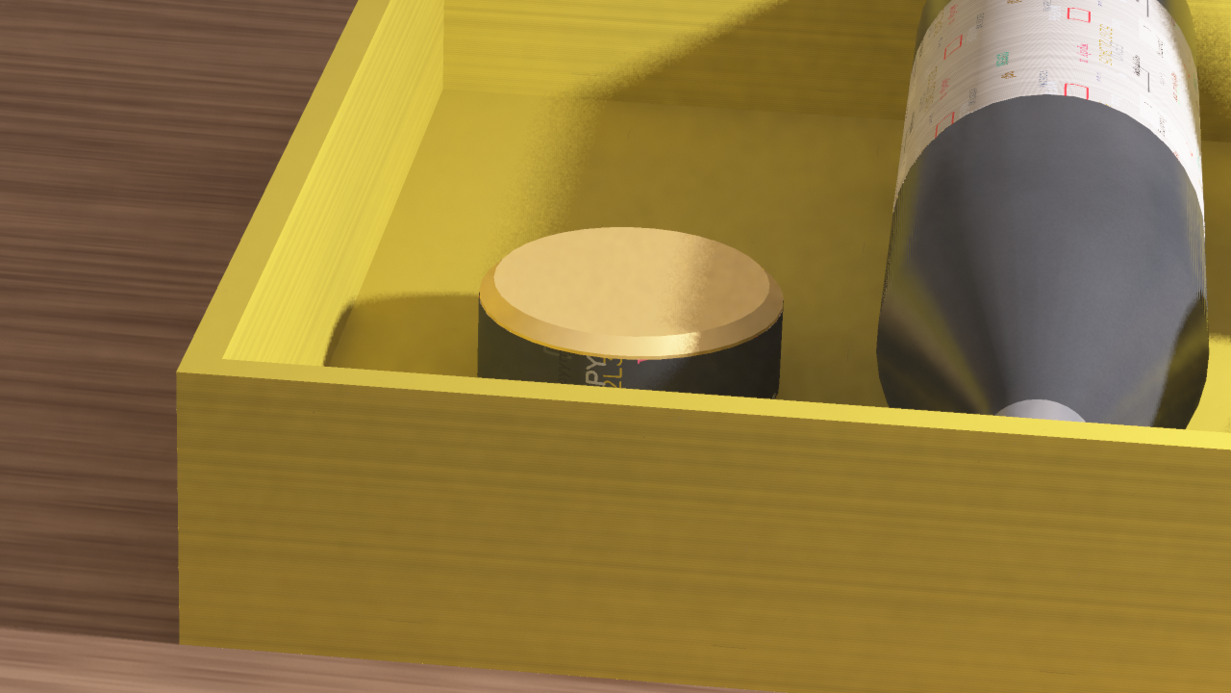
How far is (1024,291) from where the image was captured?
43.65 inches

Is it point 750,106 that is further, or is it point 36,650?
point 750,106

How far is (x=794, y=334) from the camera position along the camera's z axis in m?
1.26

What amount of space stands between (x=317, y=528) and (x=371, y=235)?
24.5 cm

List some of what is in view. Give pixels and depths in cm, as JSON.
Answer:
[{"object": "can", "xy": [632, 315], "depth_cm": 118.1}]

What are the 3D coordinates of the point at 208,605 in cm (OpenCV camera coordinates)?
(-10.1, 6.5, 107.5)

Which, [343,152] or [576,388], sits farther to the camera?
[343,152]

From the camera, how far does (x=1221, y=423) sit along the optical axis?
1212 millimetres

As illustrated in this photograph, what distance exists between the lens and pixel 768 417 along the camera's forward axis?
103.7 centimetres

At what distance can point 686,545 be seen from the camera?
1.05 m

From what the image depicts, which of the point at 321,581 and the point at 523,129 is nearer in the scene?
the point at 321,581

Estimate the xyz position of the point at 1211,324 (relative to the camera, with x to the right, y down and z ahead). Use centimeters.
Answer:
(17.6, -0.6, 127.5)

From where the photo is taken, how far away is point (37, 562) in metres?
1.12

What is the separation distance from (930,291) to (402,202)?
26.3cm

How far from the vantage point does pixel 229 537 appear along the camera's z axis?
1.07m

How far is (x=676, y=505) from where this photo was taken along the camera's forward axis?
105.0 centimetres

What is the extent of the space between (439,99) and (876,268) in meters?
0.19

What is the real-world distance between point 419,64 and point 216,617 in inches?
13.30
